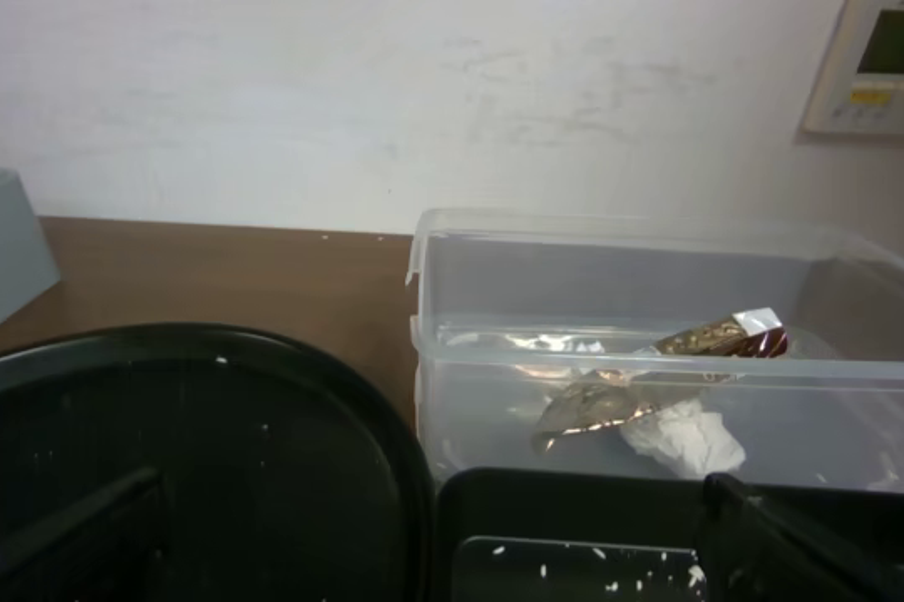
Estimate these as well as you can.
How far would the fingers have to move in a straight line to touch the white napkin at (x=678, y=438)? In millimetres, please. about 236 millimetres
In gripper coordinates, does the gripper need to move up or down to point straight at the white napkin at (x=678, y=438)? down
